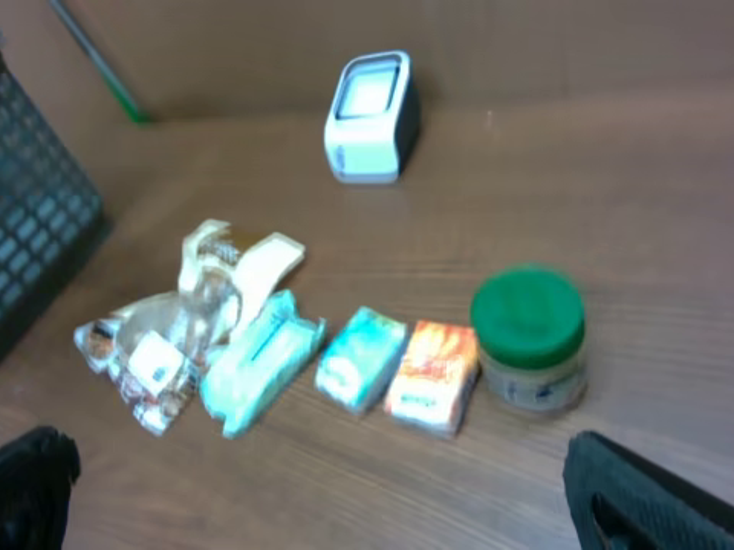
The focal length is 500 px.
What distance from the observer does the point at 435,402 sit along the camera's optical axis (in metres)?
0.346

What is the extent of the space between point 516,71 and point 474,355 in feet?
1.209

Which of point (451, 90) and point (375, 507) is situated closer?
point (375, 507)

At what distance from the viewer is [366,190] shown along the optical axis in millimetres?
575

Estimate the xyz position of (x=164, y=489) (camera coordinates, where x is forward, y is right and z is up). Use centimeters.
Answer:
(40.2, -17.0, -18.0)

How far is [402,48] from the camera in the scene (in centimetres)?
61.1

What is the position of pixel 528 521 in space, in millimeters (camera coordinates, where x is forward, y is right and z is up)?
(307, 97, -150)

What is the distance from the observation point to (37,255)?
0.616 metres

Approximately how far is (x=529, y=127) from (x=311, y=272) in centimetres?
28.4

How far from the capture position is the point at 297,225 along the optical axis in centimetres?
57.4

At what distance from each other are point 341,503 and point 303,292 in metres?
0.212

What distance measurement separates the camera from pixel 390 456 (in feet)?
1.184

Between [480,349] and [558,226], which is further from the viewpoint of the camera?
[558,226]

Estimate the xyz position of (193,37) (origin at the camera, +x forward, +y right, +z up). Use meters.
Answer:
(0.754, -0.272, 0.373)

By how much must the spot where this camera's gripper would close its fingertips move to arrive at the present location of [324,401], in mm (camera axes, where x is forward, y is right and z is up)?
(313, -28, -69)

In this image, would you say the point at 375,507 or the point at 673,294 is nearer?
the point at 375,507

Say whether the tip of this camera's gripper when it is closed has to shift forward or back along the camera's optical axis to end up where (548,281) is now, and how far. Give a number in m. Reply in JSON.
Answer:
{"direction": "forward", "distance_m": 0.215}

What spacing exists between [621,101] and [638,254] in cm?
21.0

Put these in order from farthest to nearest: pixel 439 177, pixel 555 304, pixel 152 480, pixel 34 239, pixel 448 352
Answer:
pixel 34 239 > pixel 439 177 > pixel 152 480 > pixel 448 352 > pixel 555 304

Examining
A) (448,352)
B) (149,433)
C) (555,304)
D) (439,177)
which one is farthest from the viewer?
(439,177)

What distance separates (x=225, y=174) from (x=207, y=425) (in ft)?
1.327

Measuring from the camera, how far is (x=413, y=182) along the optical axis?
55.4 cm

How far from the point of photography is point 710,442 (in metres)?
0.306

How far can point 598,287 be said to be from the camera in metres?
0.396

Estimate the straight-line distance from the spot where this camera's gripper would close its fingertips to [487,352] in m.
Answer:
0.231

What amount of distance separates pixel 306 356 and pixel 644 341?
0.837 ft

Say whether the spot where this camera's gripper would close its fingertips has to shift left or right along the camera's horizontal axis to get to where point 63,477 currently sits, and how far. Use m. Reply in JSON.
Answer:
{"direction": "left", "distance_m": 0.049}
